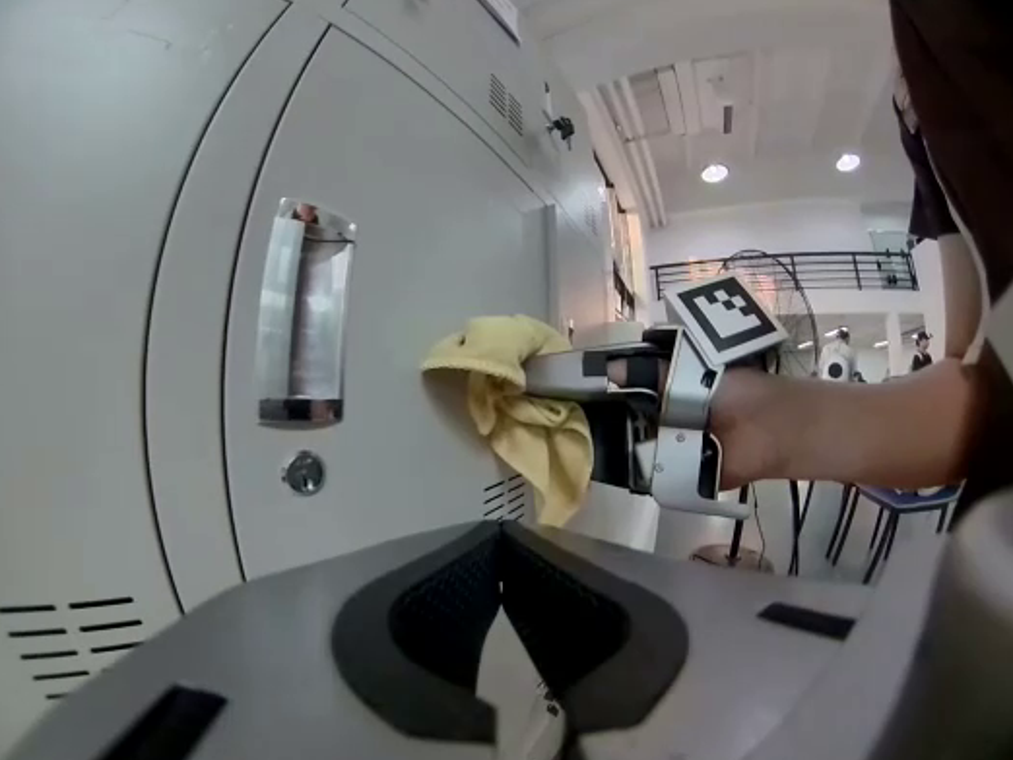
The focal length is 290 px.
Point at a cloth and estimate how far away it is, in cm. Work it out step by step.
Location: (540, 437)
Edge pixels: (468, 322), (589, 478)
Size in the image = sqrt((589 - 468)^2 + (478 - 322)^2) = 197 px
Physical size ≈ 14.8 cm
Depth = focal length * physical size / size in the image = 290 * 14.8 / 197 = 21.8 cm
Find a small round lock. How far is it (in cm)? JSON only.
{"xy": [303, 475], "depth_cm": 12.2}
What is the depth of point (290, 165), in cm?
10.9
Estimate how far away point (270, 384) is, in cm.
11.2
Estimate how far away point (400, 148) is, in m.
0.163
